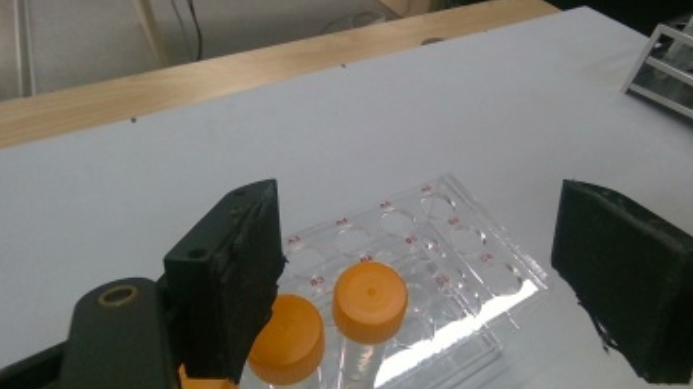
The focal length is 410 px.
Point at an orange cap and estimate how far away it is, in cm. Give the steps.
Location: (371, 299)
Opposite edges: (370, 263), (370, 342)
Apparent size = 342 - 263 = 79 px
Actual size ≈ 2.2 cm
Depth = focal length · actual size / apparent size = 410 · 2.2 / 79 = 11.4 cm
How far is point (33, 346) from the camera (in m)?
0.211
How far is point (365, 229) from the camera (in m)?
0.193
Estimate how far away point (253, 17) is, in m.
1.964
